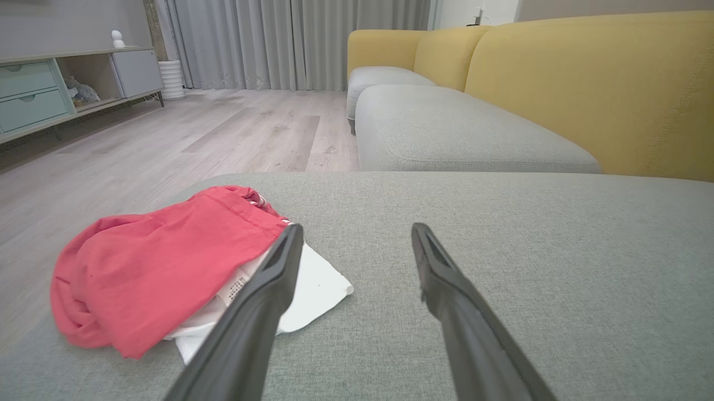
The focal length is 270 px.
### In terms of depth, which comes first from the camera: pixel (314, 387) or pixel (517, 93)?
Pixel (314, 387)

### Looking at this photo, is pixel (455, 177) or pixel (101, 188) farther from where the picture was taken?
Pixel (101, 188)

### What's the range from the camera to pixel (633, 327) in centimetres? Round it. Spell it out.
Twenty centimetres

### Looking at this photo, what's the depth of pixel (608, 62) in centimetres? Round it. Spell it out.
Sixty-eight centimetres

